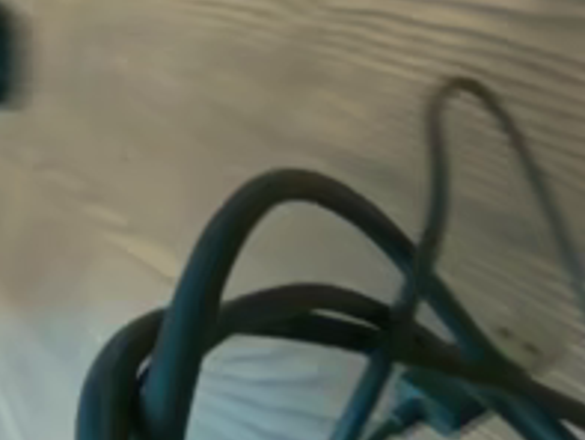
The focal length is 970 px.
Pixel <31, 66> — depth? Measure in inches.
Approx. 32.4 inches.

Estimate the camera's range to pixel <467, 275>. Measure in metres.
Approx. 0.366 metres.

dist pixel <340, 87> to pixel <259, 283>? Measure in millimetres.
Approx. 99 millimetres.

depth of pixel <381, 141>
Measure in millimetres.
Approx. 419 millimetres.

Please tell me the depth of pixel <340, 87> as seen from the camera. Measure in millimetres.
Approx. 449 millimetres.

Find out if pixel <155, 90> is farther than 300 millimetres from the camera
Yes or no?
Yes.

